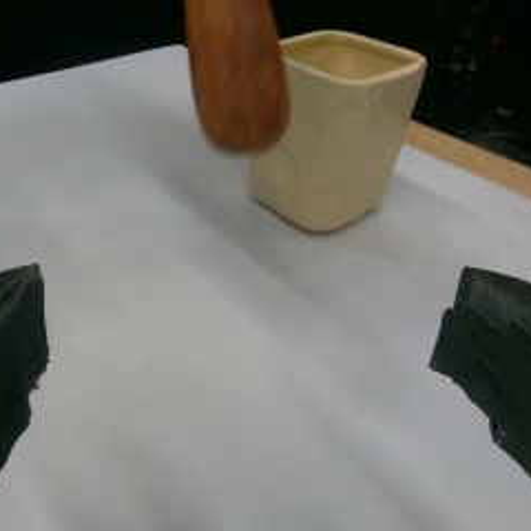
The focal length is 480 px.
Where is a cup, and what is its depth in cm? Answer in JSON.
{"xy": [321, 173], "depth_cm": 30.2}
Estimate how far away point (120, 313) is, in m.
0.280
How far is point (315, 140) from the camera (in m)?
0.291
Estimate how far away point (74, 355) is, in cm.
25.6
